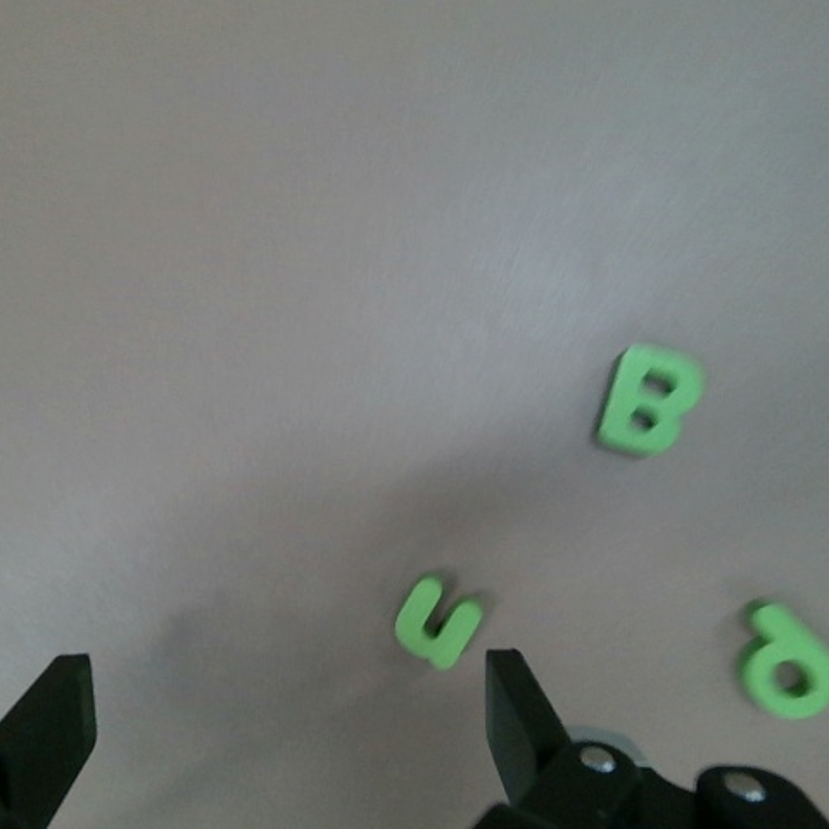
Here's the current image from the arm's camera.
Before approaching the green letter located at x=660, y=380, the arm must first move 9.5 cm right and 6.8 cm up.
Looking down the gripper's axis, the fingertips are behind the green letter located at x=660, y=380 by 1.6 cm.
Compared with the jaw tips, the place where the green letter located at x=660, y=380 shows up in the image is higher.
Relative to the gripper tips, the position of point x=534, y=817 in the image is lower.
